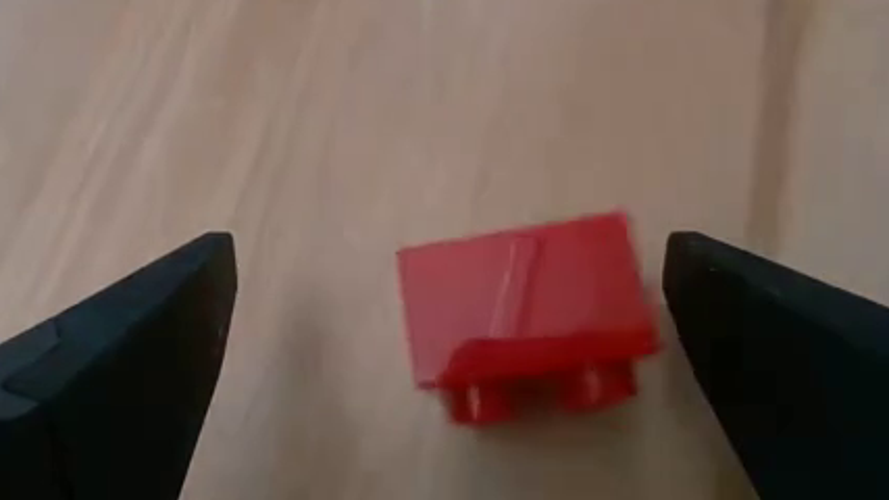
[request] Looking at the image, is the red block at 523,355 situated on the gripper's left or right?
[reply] right
